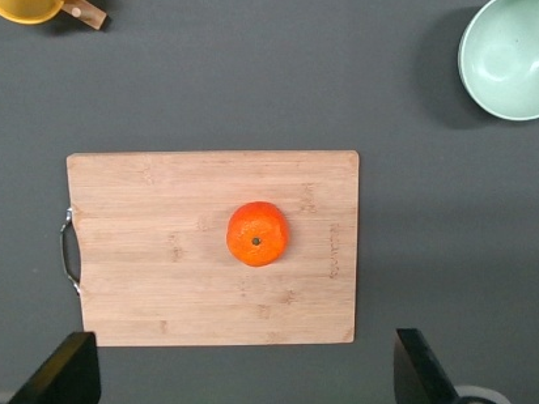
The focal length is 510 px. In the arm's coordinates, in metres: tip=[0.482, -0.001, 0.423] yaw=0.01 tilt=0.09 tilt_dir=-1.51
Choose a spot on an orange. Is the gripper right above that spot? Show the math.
Orange: at (257, 228)
Spot straight below the gripper: (268, 159)
Offset right in the picture ≈ -0.014 m
Offset up in the picture ≈ -0.064 m
Picture right, in the arm's axes = (cos(yaw), sin(yaw)) = (cos(0.01), sin(0.01)) = (1.000, 0.010)
Picture up, in the arm's axes = (-sin(yaw), cos(yaw)) = (-0.010, 1.000)
Move = offset right × picture right + offset up × picture up = -0.014 × (1.000, 0.010) + (-0.064) × (-0.010, 1.000) = (-0.013, -0.064) m
Target = tip + move = (0.482, -0.001) + (-0.013, -0.064) = (0.469, -0.065) m
Distance to move = √((-0.013)² + (-0.064)²) = 0.065 m
Lined up (within 0.02 m)? 0.065 ≥ 0.02, so no
